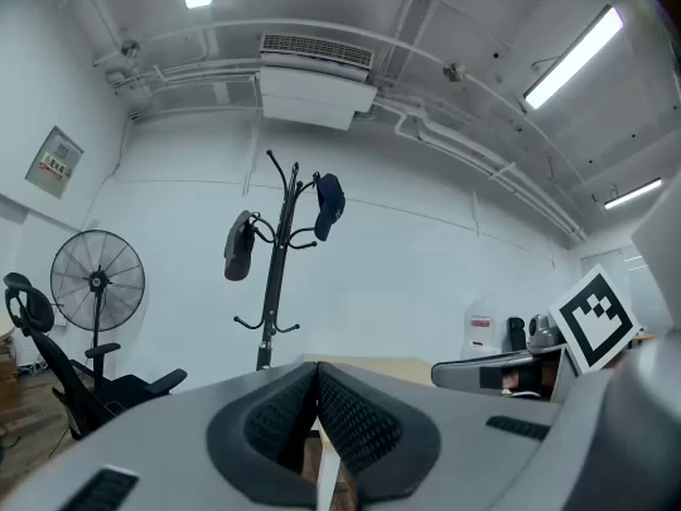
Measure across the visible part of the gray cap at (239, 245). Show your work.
True span: about 31.3 cm
Edges: (232, 281), (247, 210)
Apparent span = sqrt((247 - 232)^2 + (281 - 210)^2) = 73 px
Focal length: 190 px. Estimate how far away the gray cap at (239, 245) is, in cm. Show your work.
Depth = focal length * true span / apparent span = 190 * 31.3 / 73 = 81.5 cm
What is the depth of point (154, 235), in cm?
149.8
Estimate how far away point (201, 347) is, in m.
1.396
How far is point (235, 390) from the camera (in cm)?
7.2
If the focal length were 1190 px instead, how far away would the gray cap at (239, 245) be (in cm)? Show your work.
Depth = focal length * true span / apparent span = 1190 * 31.3 / 73 = 510.2 cm
